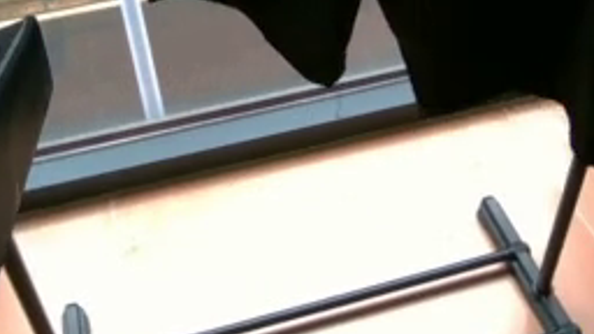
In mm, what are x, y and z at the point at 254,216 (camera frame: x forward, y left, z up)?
(1521, 88, -94)

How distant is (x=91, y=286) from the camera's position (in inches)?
55.75

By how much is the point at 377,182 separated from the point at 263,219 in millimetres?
249

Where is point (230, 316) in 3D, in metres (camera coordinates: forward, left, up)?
(1.373, 0.120, -0.260)

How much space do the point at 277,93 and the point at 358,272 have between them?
41.6 centimetres

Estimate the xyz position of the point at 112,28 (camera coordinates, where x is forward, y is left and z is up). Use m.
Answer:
(1.379, 0.347, 0.260)

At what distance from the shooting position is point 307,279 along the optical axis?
4.665ft

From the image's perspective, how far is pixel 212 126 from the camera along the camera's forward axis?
5.222 ft

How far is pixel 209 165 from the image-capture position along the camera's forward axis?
158.7 centimetres

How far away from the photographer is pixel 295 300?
139.2 centimetres

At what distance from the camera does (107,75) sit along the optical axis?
1457 mm

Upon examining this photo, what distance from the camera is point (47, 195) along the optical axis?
1.518 m

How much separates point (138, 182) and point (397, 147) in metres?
0.554

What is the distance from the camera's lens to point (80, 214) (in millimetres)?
1532

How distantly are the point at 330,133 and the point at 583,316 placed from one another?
602 mm

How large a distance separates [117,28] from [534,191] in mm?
882

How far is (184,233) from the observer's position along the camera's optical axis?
149.8cm

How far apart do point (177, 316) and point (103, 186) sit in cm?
33.7
